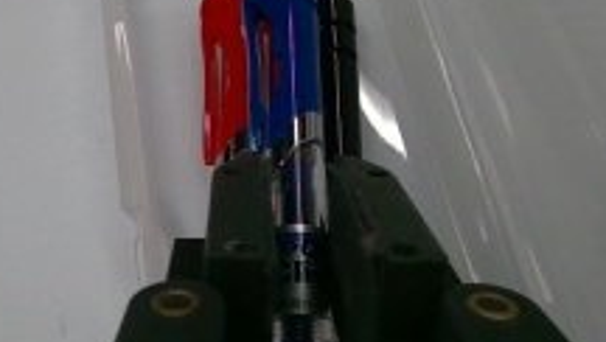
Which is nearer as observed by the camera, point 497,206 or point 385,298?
point 385,298

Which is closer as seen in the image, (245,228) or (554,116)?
(245,228)

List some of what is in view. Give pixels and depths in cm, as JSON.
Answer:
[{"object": "red pen", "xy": [223, 68], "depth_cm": 12.6}, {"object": "black pen", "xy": [338, 49], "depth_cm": 12.8}, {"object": "blue pen", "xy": [287, 63], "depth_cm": 10.5}]

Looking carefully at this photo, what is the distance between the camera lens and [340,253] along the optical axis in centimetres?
8.6

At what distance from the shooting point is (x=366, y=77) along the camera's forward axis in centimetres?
15.5

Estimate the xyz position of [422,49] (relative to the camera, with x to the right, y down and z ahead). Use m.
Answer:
(0.030, -0.031, 0.158)

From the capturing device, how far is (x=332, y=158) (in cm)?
10.7

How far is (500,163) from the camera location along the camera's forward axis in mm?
148

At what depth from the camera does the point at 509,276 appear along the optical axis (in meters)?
0.138

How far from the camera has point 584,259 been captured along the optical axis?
14.1 centimetres

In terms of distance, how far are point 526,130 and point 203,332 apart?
11.3cm

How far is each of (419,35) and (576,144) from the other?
4.6cm

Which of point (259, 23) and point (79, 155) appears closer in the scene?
point (259, 23)

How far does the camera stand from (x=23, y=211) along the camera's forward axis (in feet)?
0.451

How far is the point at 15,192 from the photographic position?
0.139 m

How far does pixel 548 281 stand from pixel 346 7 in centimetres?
7.5

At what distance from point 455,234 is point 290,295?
0.063 meters

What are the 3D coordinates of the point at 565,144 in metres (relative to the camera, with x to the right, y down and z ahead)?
(0.061, -0.006, 0.151)
